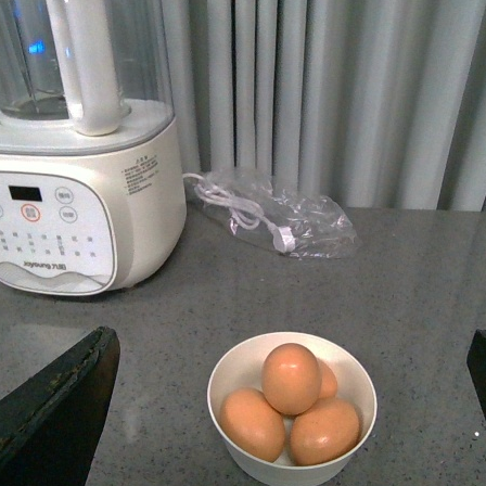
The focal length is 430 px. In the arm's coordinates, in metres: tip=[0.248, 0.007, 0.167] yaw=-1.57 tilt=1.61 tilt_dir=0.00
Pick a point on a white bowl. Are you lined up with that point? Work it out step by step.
White bowl: pixel (234, 371)
Where the gripper would land if it went straight down: below the image
Gap right in the image ~ -0.026 m
Gap up in the image ~ 0.174 m
Image right, in the arm's axes = (cos(yaw), sin(yaw)) = (cos(-1.57), sin(-1.57)) = (0.001, -1.000)
Image up, in the arm's axes = (-sin(yaw), cos(yaw)) = (1.000, 0.001)
Move = gap right * image right + gap up * image up = -0.026 * (0.001, -1.000) + 0.174 * (1.000, 0.001) = (0.174, 0.026) m
New position = tip + move = (0.248, 0.007) + (0.174, 0.026) = (0.422, 0.033) m
Distance to move = sqrt(0.174**2 + 0.026**2) = 0.176 m
Lined up (within 0.02 m)? 0.176 >= 0.02, so no
